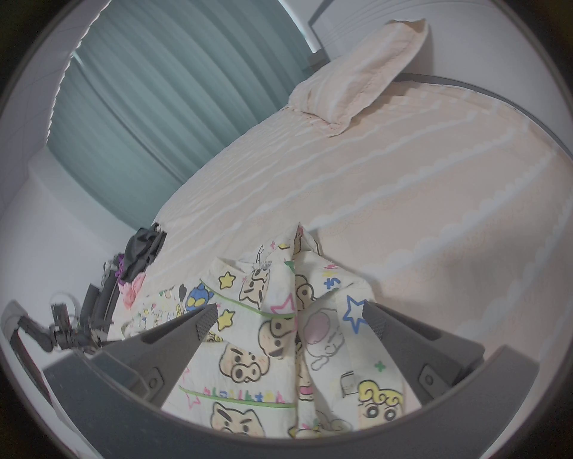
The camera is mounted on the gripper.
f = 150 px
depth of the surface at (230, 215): 31.0 cm.
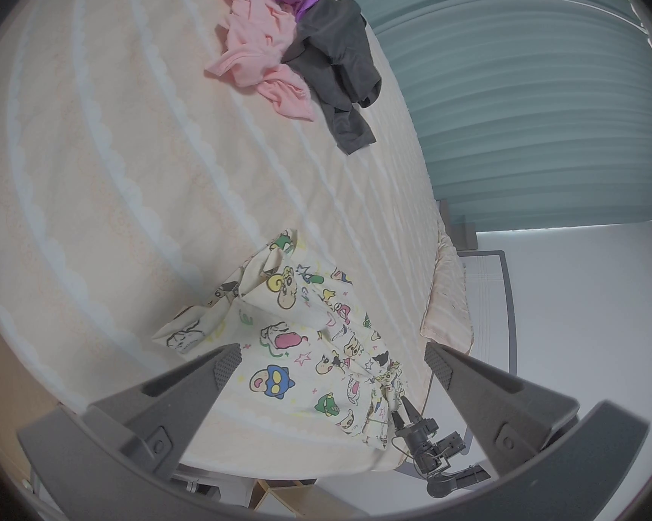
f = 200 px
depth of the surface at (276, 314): 19.0 cm.
